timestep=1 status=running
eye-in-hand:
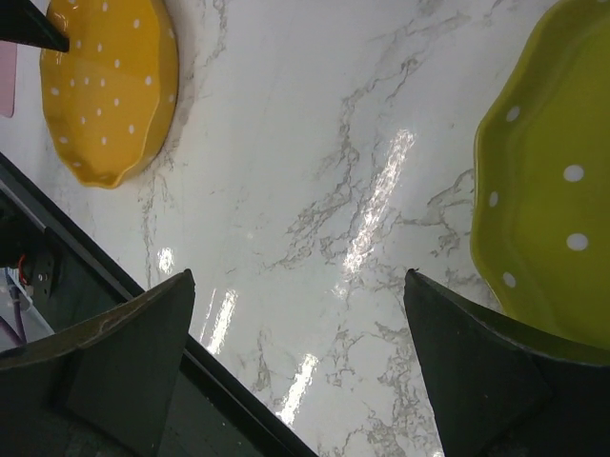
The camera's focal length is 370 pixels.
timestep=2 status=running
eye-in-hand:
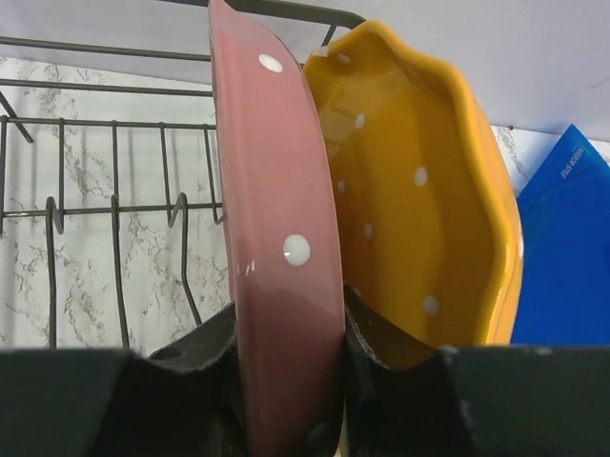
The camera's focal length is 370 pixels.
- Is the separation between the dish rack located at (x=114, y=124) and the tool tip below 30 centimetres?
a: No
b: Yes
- b
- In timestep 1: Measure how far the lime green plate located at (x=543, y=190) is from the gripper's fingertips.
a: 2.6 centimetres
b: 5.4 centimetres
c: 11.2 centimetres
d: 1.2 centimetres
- c
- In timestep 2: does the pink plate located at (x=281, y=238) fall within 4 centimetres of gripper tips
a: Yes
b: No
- b
